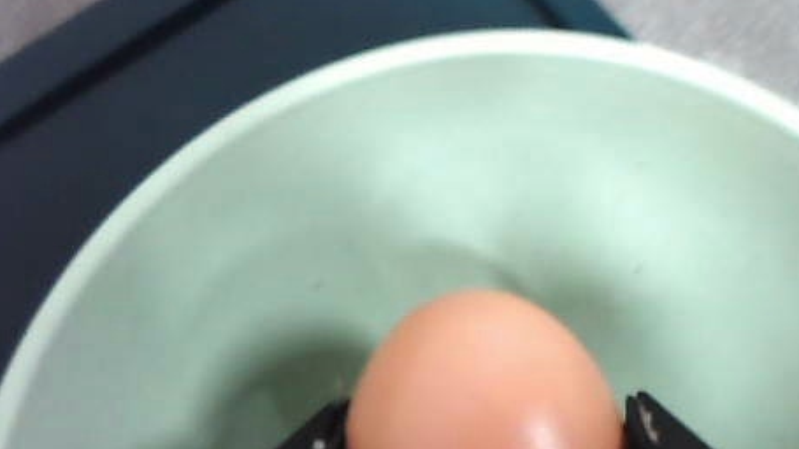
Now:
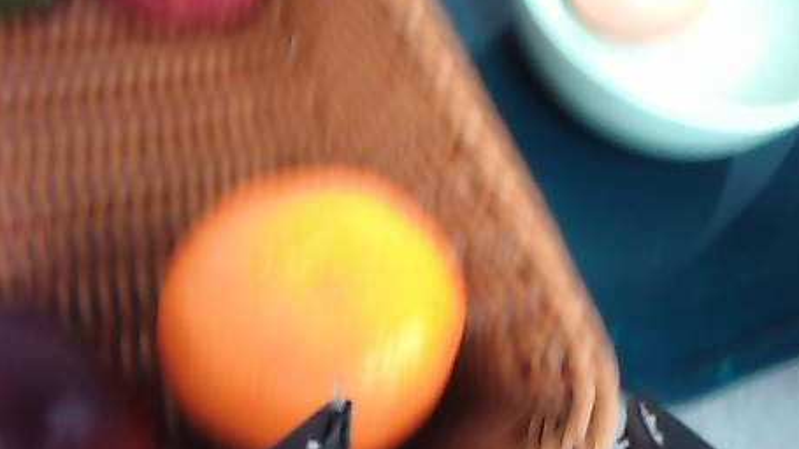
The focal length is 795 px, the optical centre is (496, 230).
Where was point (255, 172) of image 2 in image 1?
out of view
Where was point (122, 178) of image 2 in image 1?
out of view
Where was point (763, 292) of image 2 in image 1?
out of view
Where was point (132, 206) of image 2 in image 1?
out of view
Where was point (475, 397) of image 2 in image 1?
out of view
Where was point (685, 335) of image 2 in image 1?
out of view
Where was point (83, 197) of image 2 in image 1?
out of view
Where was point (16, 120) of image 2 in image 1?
out of view
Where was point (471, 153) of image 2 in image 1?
out of view
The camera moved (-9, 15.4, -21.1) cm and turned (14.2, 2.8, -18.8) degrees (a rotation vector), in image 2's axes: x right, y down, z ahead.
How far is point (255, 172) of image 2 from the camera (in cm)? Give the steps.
In image 1: out of view, so can't triangulate
Depth by eye ≈ 26.8 cm
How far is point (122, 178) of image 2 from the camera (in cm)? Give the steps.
In image 1: out of view, so can't triangulate
Depth by eye ≈ 25.5 cm
